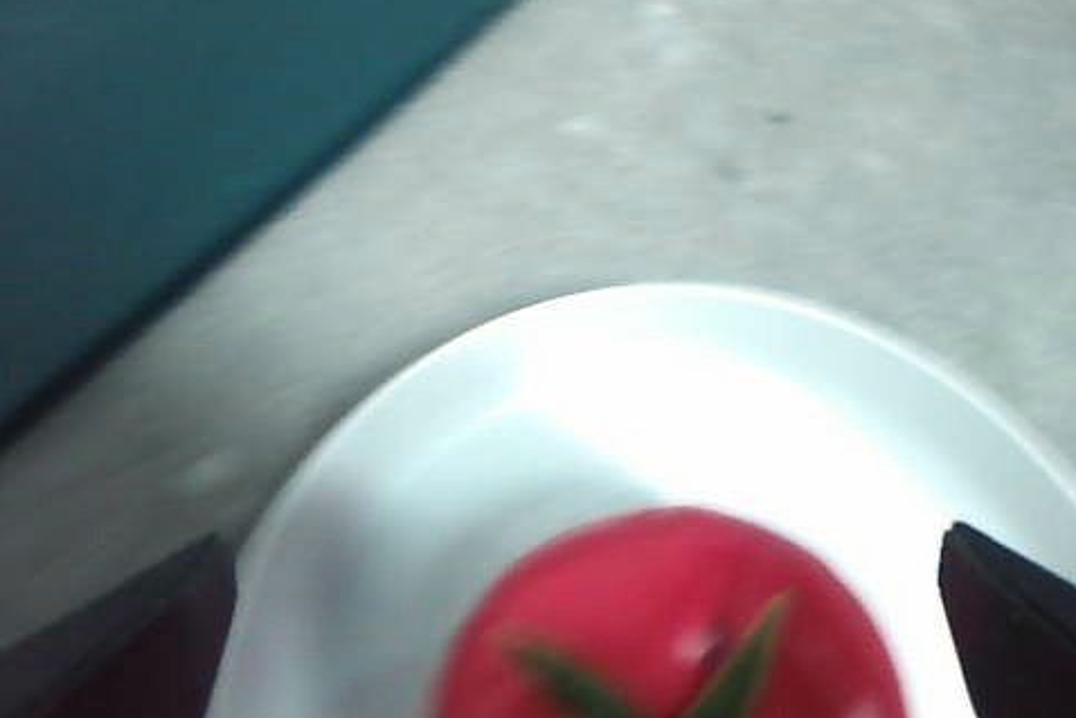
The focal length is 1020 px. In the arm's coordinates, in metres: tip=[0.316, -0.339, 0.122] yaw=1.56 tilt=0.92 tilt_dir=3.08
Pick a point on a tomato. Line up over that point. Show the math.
Tomato: at (669, 694)
Spot straight below the gripper: (582, 635)
Error right in the image ≈ 0.013 m
Error up in the image ≈ -0.008 m
Image right, in the arm's axes = (cos(yaw), sin(yaw)) = (cos(1.56), sin(1.56)) = (0.011, 1.000)
Image up, in the arm's axes = (-sin(yaw), cos(yaw)) = (-1.000, 0.011)
Move = error right × image right + error up × image up = 0.013 × (0.011, 1.000) + (-0.008) × (-1.000, 0.011) = (0.008, 0.013) m
Target = tip + move = (0.316, -0.339) + (0.008, 0.013) = (0.324, -0.326) m
Length of the move = √(0.008² + 0.013²) = 0.015 m
Lined up already (within 0.02 m)? 0.015 < 0.02, so yes
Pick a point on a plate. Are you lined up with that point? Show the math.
Plate: at (597, 404)
Spot straight below the gripper: (582, 635)
Error right in the image ≈ 0.006 m
Error up in the image ≈ 0.064 m
Image right, in the arm's axes = (cos(yaw), sin(yaw)) = (cos(1.56), sin(1.56)) = (0.011, 1.000)
Image up, in the arm's axes = (-sin(yaw), cos(yaw)) = (-1.000, 0.011)
Move = error right × image right + error up × image up = 0.006 × (0.011, 1.000) + 0.064 × (-1.000, 0.011) = (-0.064, 0.007) m
Target = tip + move = (0.316, -0.339) + (-0.064, 0.007) = (0.252, -0.332) m
Length of the move = √((-0.064)² + 0.007²) = 0.064 m
Lined up (within 0.02 m)? 0.064 ≥ 0.02, so no
